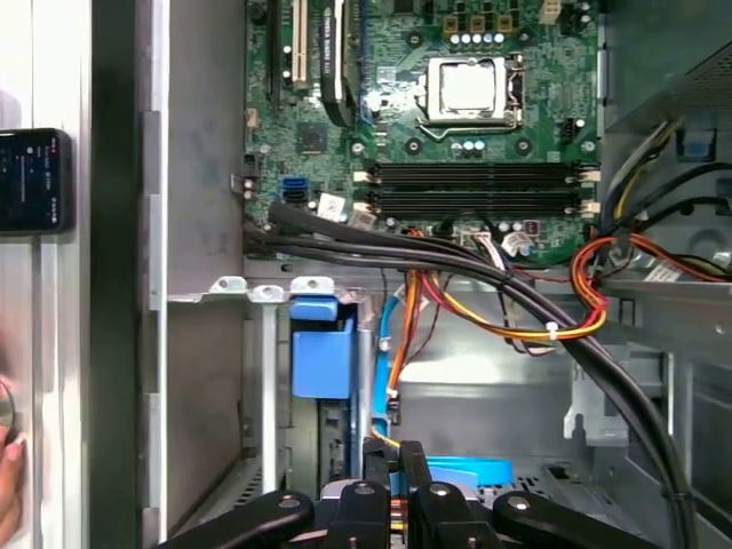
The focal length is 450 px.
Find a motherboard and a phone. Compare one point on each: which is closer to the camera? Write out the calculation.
Motherboard: at (432, 117), depth ≈ 30.7 cm
Phone: at (37, 176), depth ≈ 33.8 cm
Comparison: 30.7 < 33.8
Closer to the camera: motherboard
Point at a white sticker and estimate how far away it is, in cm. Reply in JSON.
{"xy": [665, 271], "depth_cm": 26.4}
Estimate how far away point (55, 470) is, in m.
0.354
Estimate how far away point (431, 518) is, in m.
0.097
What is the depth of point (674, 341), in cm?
21.8
